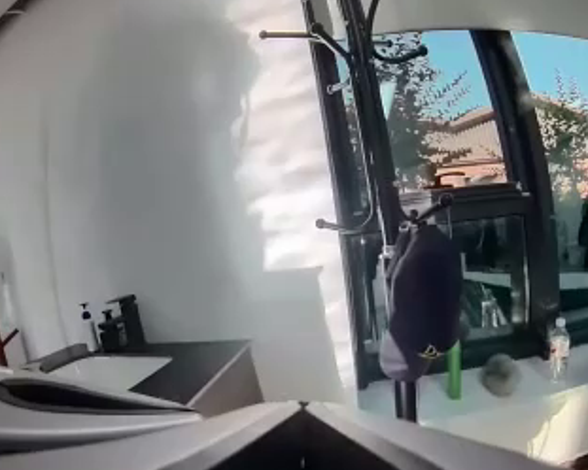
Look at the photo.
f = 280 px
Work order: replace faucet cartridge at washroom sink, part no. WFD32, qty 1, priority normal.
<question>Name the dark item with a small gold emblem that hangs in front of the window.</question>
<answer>A cap</answer>
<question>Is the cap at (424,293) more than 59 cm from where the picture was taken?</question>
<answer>No.</answer>
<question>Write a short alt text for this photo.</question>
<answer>A dark cap hangs on a black coat stand beside a window, with a sink and counter to the left.</answer>
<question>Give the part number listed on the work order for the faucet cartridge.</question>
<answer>The part number listed is WFD32.</answer>
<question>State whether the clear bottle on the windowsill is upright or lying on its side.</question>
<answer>Upright</answer>
